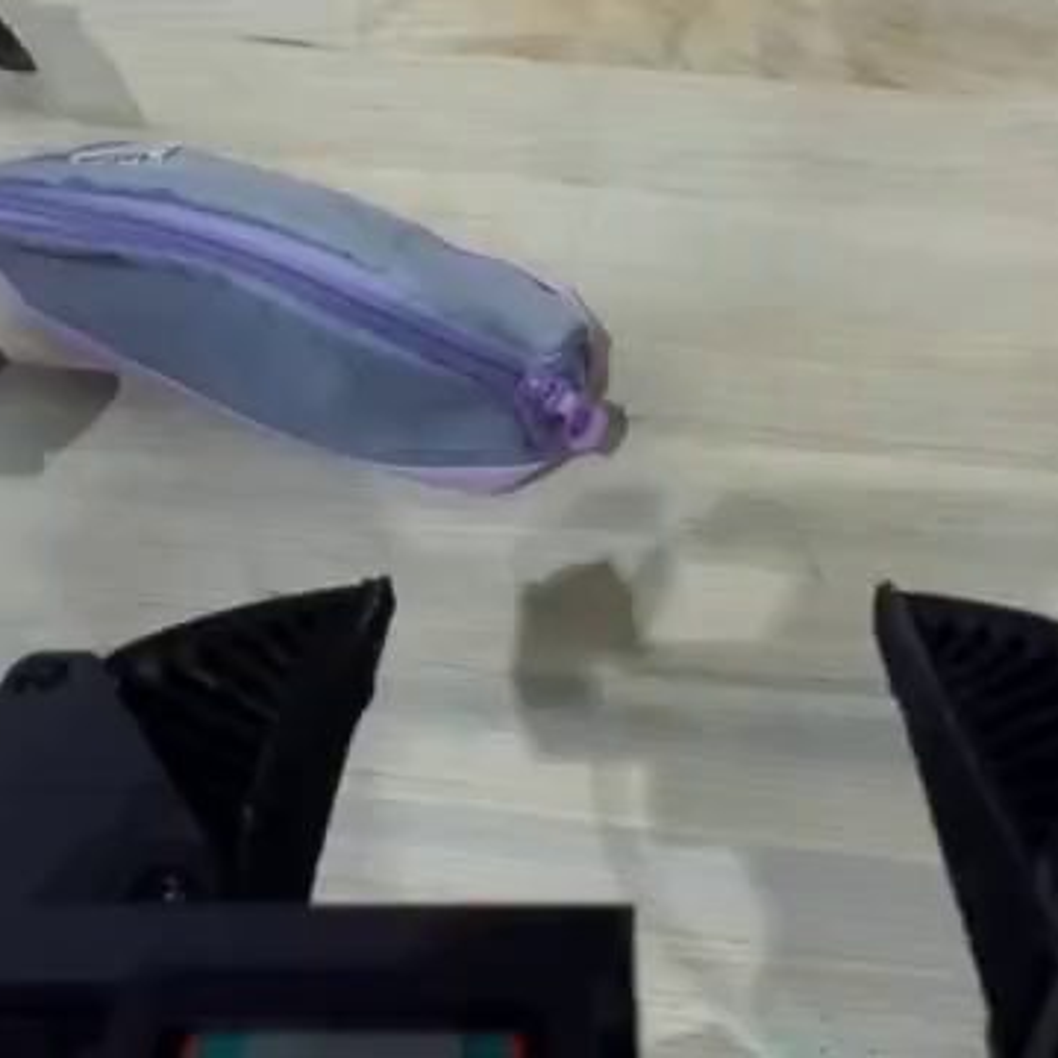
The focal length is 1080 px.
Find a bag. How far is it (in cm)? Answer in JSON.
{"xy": [186, 263], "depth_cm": 32.4}
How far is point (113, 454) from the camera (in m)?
0.41
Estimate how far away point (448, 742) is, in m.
0.40
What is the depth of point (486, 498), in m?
0.40
